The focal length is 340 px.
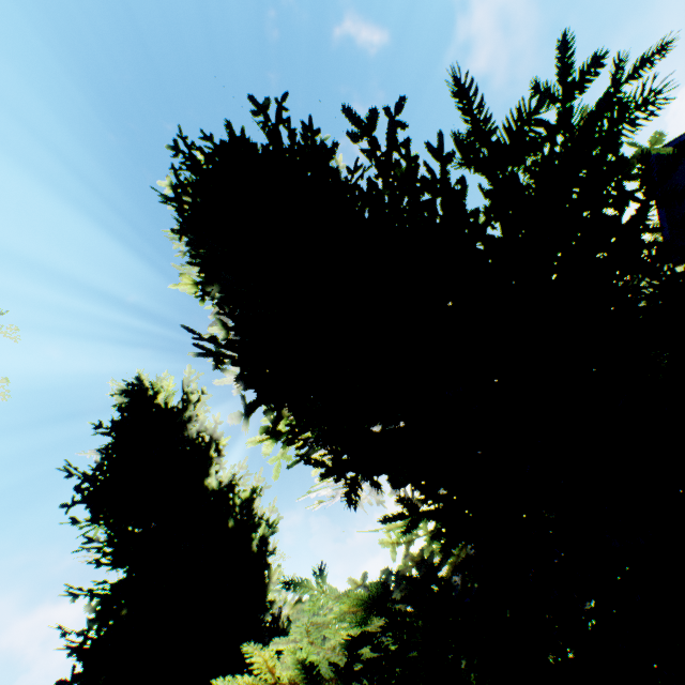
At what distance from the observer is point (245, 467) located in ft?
28.0

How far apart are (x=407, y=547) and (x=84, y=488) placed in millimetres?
7056

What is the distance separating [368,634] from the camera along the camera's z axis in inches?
67.1

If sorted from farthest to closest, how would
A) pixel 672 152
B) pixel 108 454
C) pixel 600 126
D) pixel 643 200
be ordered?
pixel 108 454 → pixel 643 200 → pixel 672 152 → pixel 600 126

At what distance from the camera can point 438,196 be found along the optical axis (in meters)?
3.70

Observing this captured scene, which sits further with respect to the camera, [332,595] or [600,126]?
[332,595]

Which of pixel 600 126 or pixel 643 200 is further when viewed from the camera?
pixel 643 200

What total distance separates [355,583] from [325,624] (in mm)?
1251

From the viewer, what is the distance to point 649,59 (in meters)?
1.81

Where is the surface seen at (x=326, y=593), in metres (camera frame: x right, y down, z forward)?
(-0.09, 1.38, 1.88)

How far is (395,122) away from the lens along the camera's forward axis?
3.54 m

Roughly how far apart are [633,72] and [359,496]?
2628 millimetres

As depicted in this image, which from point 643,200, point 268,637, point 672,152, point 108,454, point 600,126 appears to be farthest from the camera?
point 108,454

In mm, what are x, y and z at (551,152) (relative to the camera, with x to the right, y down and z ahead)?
(1416, -1286, 2318)

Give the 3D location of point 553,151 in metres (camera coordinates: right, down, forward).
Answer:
(1.42, -1.29, 2.30)

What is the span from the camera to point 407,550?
14.1 ft

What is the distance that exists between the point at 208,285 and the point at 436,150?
3243 millimetres

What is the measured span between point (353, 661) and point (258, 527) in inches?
223

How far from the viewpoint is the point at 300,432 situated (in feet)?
12.1

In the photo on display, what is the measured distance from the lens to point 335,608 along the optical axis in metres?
6.25

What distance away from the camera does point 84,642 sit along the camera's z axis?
5.35 metres

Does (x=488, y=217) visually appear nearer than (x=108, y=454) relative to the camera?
Yes

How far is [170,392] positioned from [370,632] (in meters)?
9.36
